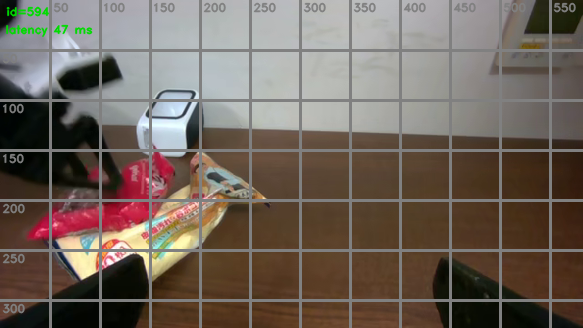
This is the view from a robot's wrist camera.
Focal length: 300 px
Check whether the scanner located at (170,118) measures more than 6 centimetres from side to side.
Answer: yep
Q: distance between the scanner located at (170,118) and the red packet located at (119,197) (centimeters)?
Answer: Roughly 21.5 centimetres in a straight line.
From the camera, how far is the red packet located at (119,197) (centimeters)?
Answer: The camera is 32.3 centimetres from the red packet located at (119,197).
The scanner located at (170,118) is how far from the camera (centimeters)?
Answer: Estimated at 50.5 centimetres.
